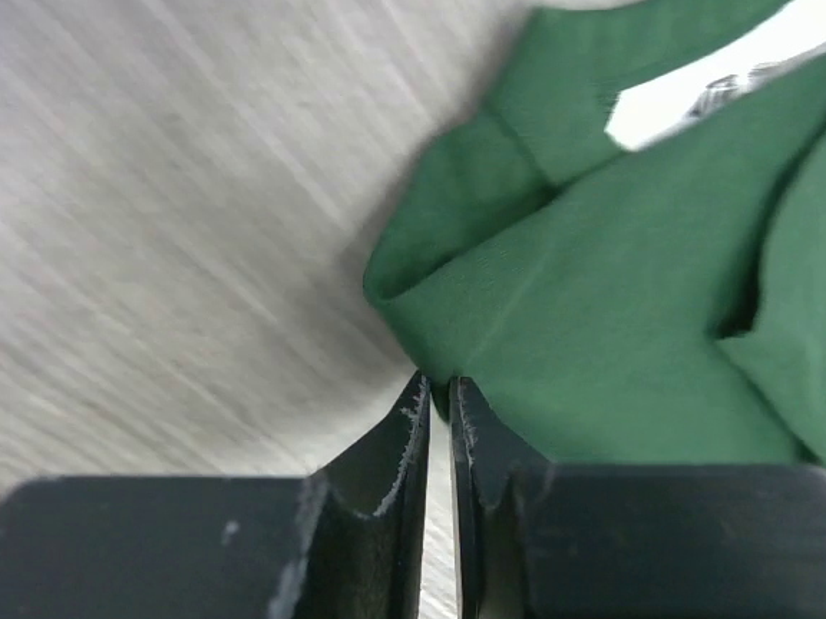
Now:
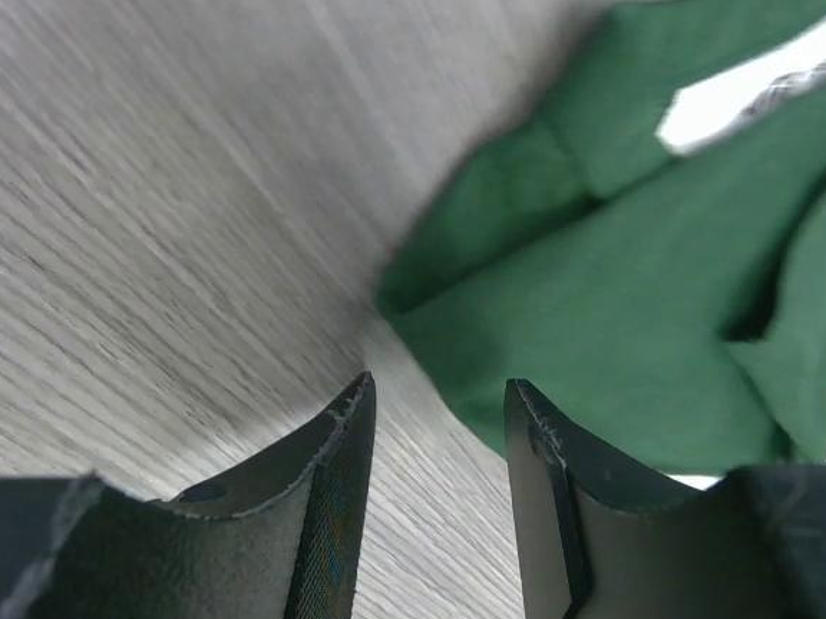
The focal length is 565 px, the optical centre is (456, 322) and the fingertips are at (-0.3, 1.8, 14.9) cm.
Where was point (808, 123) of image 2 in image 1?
[756, 122]
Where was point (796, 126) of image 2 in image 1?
[745, 125]
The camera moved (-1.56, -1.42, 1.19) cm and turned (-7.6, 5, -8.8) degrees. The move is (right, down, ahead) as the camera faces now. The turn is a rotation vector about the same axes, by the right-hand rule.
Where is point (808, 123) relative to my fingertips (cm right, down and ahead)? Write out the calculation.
Same point in image 1: (756, 122)
Lens distortion: small
Corrected for the turn = (756, 122) rotated by (7.6, -5, 8.8) degrees = (741, 91)
Shift in x = 741 - 808 = -67 px
Pixels from centre = 741 - 456 = 285 px
Depth = (focal length * move right - pixels from centre * move ahead) / shift = (565 * (-1.56) - 285 * 1.19) / (-67) = (-881.4 - 339.15) / (-67) = -1220.55 / (-67) = 18.2 cm
Right of the camera ~ 11.5 cm
Down from the camera ~ -6.5 cm
Offset = (right, down, depth) - fingertips = (11.5, -6.5, 18.2) - (-0.3, 1.8, 14.9) = (11.8, -8.3, 3.3) cm
If I closed now, would that point be between the fingertips? no
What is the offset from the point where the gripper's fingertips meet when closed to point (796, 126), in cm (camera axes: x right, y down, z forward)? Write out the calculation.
Same point in image 1: (745, 125)
Lens distortion: small
Corrected for the turn = (745, 125) rotated by (7.6, -5, 8.8) degrees = (730, 92)
Shift in x = 730 - 796 = -66 px
Pixels from centre = 730 - 456 = 274 px
Depth = (focal length * move right - pixels from centre * move ahead) / shift = (565 * (-1.56) - 274 * 1.19) / (-66) = (-881.4 - 326.06) / (-66) = -1207.46 / (-66) = 18.3 cm
Right of the camera ~ 11.2 cm
Down from the camera ~ -6.4 cm
Offset = (right, down, depth) - fingertips = (11.2, -6.4, 18.3) - (-0.3, 1.8, 14.9) = (11.5, -8.2, 3.4) cm
If I closed now, would that point be between the fingertips? no
